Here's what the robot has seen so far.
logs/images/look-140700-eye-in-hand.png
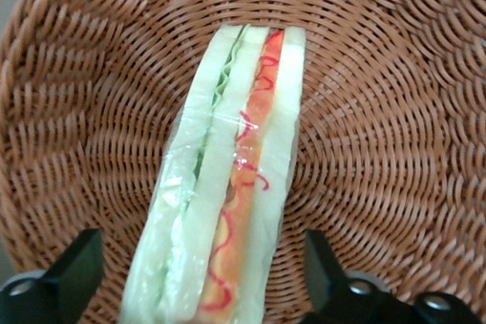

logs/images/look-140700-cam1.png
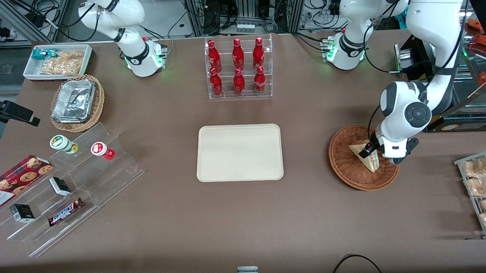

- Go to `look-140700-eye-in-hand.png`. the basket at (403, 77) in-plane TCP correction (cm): right: 10.9, then up: 6.8
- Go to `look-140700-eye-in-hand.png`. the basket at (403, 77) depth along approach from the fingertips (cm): 5.7
